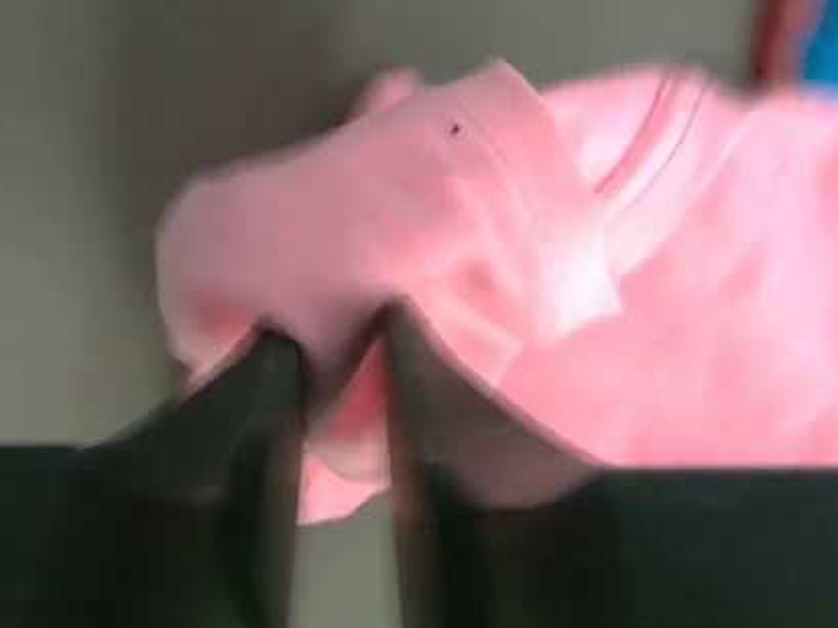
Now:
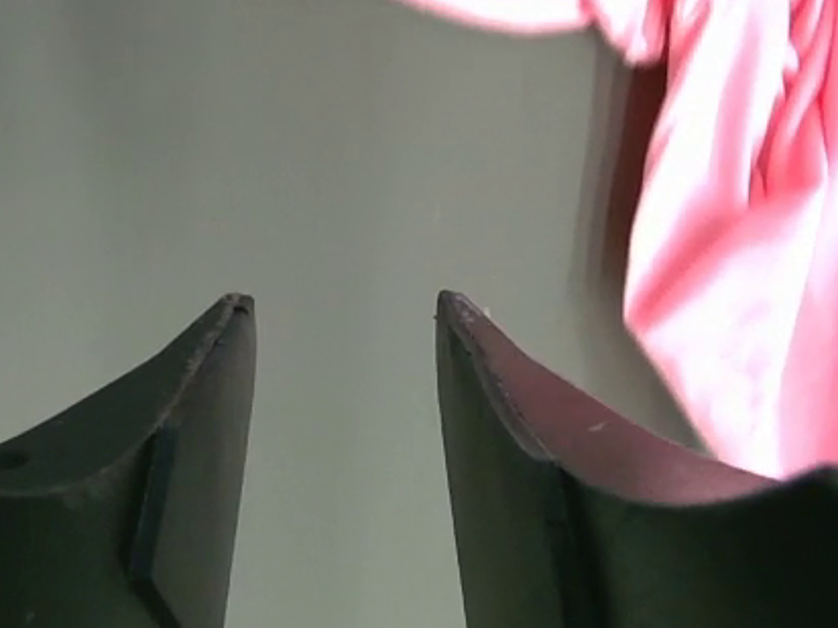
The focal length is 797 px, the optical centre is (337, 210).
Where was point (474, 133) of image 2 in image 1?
hidden
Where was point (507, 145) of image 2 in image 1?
hidden
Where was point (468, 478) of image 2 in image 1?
on the gripper
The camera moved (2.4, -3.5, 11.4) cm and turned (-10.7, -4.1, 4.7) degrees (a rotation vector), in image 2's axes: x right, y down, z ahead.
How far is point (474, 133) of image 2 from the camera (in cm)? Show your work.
In image 1: hidden, so can't triangulate
Depth ≈ 30.0 cm
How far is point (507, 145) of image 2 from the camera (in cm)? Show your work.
In image 1: hidden, so can't triangulate
Depth ≈ 31.1 cm
